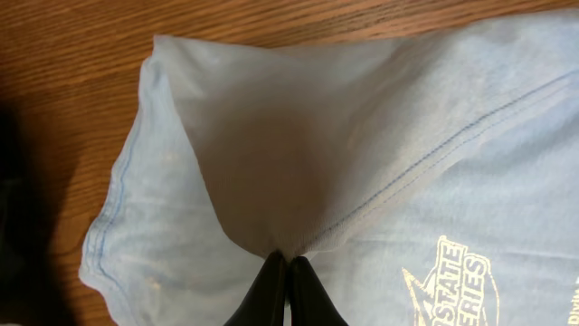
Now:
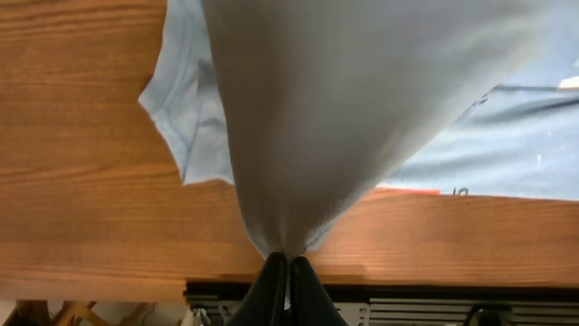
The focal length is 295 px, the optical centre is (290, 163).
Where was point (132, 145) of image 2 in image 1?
out of view
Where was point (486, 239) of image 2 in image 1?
out of view
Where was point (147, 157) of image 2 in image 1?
out of view
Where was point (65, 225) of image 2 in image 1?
out of view
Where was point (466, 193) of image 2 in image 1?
out of view
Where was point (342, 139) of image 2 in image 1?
out of view
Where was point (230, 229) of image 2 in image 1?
out of view
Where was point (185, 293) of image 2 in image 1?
out of view
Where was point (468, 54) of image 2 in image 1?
out of view
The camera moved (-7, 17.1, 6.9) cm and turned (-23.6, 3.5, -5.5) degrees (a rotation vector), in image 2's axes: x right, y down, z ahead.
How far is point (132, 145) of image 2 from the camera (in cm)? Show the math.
Match in image 1: out of view, so can't triangulate
Estimated depth ~ 28.6 cm
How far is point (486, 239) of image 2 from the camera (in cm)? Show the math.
Match in image 1: out of view, so can't triangulate
Estimated depth ~ 32.4 cm
